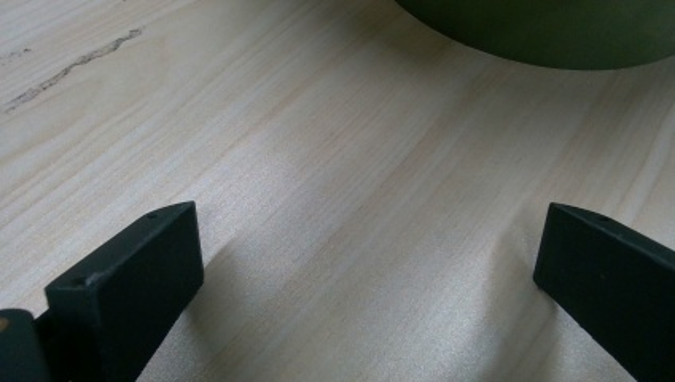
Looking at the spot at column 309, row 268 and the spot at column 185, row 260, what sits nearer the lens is the spot at column 185, row 260.
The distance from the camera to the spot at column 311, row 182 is 11.4 cm.
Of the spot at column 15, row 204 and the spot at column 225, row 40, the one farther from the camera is the spot at column 225, row 40.
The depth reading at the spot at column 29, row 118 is 12.5 cm.
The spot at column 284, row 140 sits 12.1 cm from the camera.
